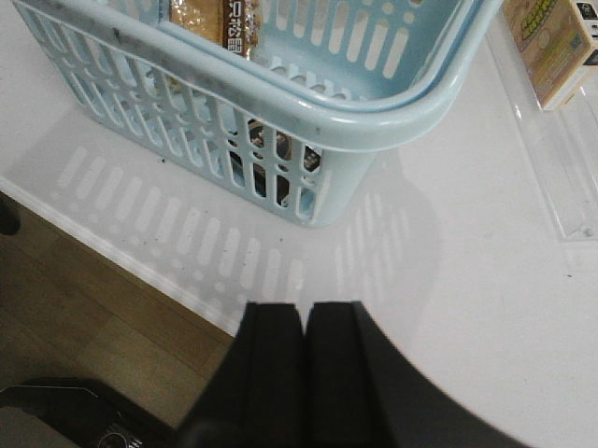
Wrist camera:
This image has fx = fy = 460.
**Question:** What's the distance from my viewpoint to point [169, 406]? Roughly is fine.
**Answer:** Around 41 in

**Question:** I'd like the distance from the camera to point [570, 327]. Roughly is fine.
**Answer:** Around 14 in

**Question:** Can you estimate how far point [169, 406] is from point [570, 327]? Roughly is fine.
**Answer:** Around 36 in

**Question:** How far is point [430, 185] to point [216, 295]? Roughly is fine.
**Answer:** Around 8 in

